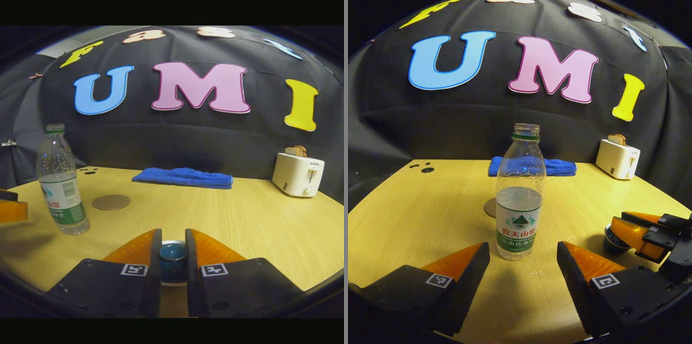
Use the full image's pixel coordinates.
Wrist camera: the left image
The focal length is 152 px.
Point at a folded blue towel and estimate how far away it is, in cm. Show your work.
Pixel: (184, 178)
Opposite edges: (139, 173), (233, 181)
Size in the image = sqrt((233 - 139)**2 + (181 - 173)**2) = 94 px
Real size ~ 37.3 cm
Depth = focal length * real size / size in the image = 152 * 37.3 / 94 = 60.3 cm
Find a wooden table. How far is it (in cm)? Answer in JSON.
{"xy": [258, 224], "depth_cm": 28.1}
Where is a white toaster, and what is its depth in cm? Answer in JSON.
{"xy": [298, 175], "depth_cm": 38.3}
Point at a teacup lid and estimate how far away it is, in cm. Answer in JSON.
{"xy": [173, 253], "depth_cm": 10.0}
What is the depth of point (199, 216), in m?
0.33
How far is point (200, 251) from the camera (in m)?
0.10
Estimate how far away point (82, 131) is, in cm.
67.4
